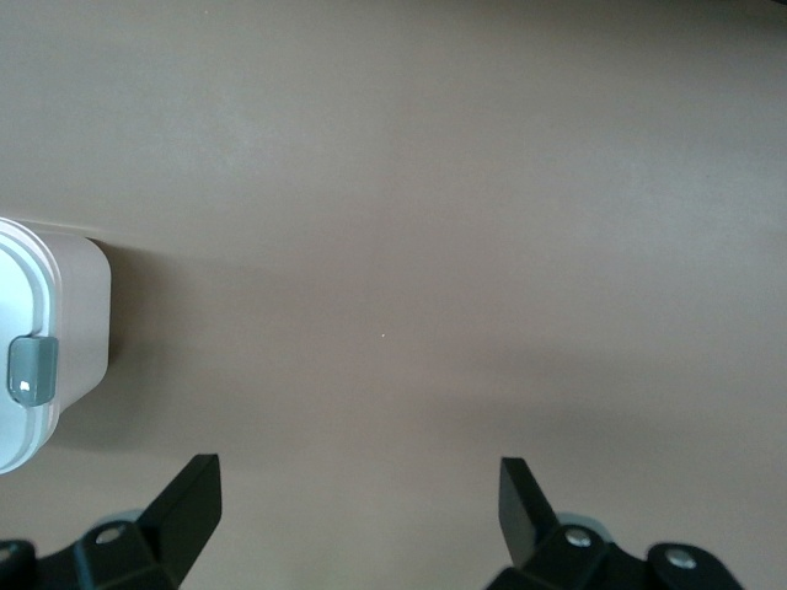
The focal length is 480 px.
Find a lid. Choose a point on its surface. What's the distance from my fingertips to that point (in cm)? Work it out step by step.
Where the fingertips would meet: pixel (365, 470), depth ~ 16.4 cm
Lid: pixel (28, 343), depth ~ 43.5 cm
Ahead = object depth - fingertip depth = 43.5 - 16.4 = 27.1 cm
Right of the fingertips ~ -32.8 cm
Down from the fingertips ~ -1.7 cm
Straight-line distance = sqrt(ahead**2 + right**2 + down**2) = sqrt(27.1**2 + (-32.8)**2 + (-1.7)**2) = 42.6 cm
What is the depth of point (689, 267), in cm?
58.4
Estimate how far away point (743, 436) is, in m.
0.622
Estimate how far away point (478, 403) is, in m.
0.609
